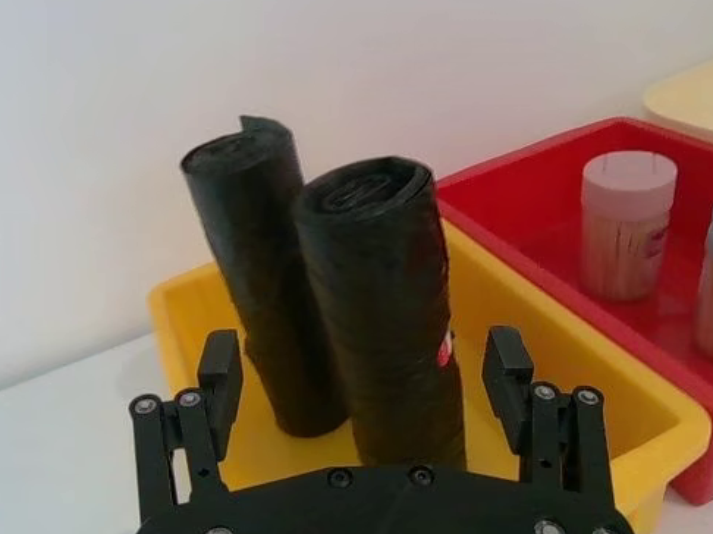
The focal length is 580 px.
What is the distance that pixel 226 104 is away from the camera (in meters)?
0.394

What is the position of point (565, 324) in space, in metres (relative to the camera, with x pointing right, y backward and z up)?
(0.092, -0.254, -0.026)

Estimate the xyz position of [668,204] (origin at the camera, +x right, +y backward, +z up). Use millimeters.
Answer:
(176, -328, 35)

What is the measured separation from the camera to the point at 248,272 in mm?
248

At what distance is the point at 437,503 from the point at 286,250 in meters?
0.158

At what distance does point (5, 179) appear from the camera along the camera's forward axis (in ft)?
1.189

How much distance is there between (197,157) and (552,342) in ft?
0.578

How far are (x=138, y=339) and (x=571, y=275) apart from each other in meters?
0.316

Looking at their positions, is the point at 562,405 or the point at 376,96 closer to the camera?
the point at 562,405

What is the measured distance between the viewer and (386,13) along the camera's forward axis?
1.341 feet

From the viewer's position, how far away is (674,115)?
0.459 meters

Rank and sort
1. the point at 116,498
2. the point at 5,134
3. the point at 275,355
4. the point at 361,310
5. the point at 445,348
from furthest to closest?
1. the point at 5,134
2. the point at 116,498
3. the point at 275,355
4. the point at 445,348
5. the point at 361,310

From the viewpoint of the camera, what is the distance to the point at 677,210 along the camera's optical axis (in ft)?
1.295

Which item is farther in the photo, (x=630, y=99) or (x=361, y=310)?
(x=630, y=99)

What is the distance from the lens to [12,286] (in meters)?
0.391

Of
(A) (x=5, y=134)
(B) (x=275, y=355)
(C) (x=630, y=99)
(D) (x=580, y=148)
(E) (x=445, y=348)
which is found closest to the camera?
(E) (x=445, y=348)

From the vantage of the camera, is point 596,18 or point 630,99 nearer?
point 596,18

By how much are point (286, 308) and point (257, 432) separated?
0.101 metres

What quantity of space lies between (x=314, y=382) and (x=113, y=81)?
0.227 metres

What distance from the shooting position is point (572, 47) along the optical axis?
0.478m

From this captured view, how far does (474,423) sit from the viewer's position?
0.306 meters

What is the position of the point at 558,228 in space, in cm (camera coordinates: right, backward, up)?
(15.2, -43.9, 2.9)
